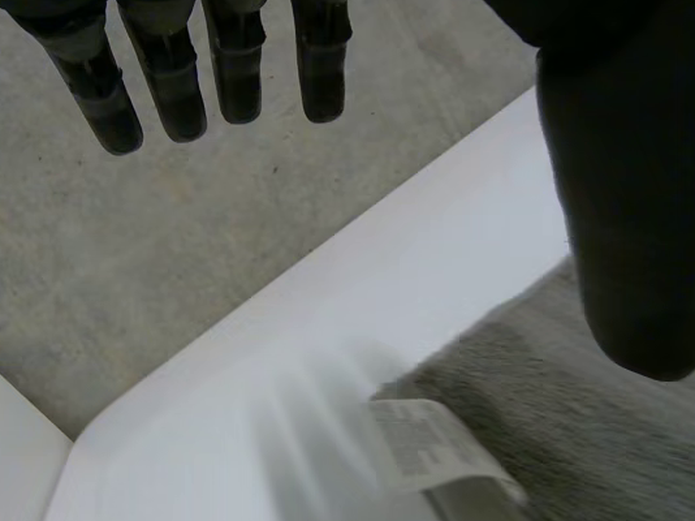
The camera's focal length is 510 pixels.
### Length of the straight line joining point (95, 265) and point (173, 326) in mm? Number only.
104

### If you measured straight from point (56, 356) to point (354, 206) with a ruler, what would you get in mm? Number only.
364

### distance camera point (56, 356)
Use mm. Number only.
529

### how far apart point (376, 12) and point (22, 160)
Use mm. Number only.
399

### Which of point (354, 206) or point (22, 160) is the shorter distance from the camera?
point (22, 160)

